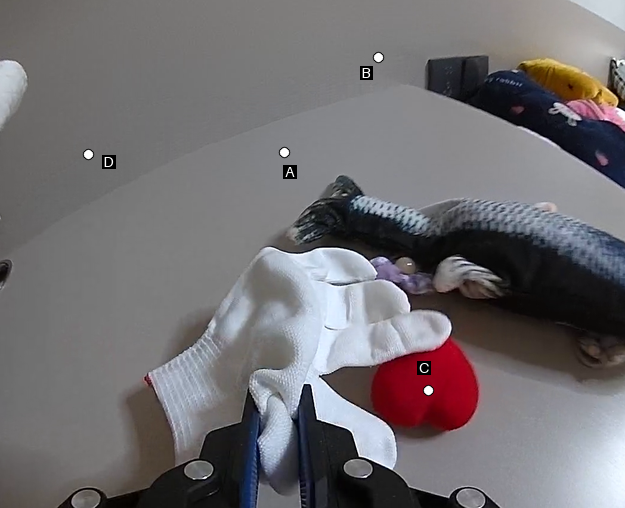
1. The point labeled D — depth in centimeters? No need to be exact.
Roughly 31cm.
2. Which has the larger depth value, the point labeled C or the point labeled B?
The point labeled B.
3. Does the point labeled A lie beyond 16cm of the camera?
Yes.
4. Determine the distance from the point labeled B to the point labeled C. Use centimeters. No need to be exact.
Roughly 46cm.
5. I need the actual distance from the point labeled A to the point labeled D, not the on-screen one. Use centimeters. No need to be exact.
Roughly 20cm.
